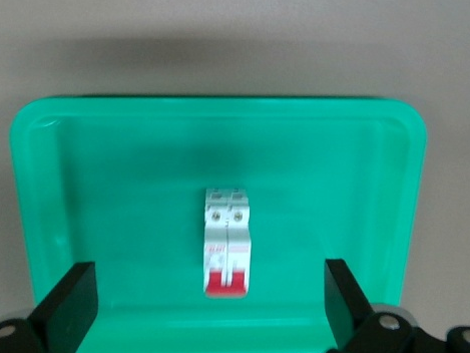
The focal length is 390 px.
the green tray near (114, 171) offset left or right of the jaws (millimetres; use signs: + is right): -94
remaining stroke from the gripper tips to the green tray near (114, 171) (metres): 0.178
